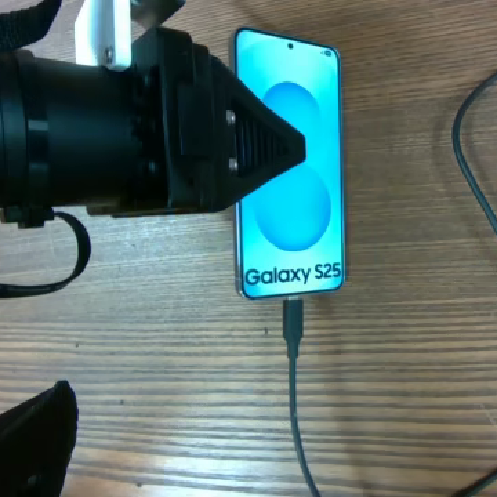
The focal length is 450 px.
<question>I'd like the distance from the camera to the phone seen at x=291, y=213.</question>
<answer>0.255 m</answer>
